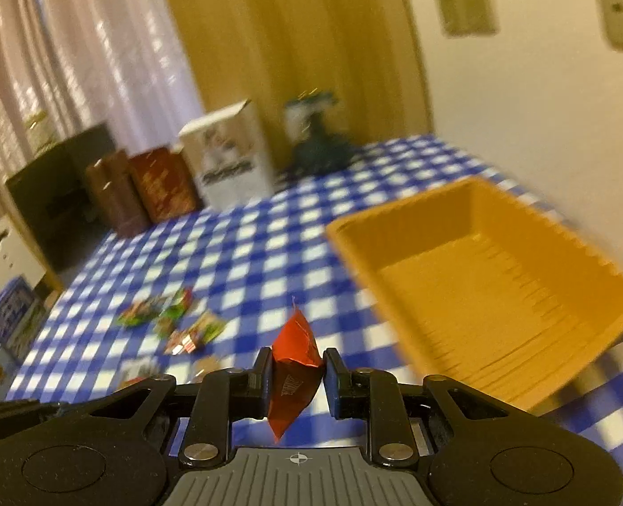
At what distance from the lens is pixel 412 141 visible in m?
0.712

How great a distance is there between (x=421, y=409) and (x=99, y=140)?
1120mm

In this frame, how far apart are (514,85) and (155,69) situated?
1.463 metres

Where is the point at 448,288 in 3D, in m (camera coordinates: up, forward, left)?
(-0.034, 0.319, -0.140)

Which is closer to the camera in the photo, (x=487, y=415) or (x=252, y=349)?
(x=487, y=415)

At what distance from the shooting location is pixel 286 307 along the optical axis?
1.185ft

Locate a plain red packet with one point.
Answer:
(294, 364)

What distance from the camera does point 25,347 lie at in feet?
2.185

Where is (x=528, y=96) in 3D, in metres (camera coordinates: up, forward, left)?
(0.224, 0.355, -0.303)

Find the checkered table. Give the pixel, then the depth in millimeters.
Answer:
(254, 253), 475 millimeters

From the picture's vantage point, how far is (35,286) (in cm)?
116.6

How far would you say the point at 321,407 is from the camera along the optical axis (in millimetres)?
245

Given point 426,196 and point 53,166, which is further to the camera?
point 53,166

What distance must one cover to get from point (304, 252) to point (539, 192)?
1.186 ft

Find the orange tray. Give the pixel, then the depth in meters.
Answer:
(494, 288), 0.300 meters

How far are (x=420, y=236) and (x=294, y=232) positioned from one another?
0.638 feet

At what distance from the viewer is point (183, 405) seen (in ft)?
0.258

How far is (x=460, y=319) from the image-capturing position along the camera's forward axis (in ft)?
0.927

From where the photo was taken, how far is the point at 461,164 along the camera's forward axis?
0.556m
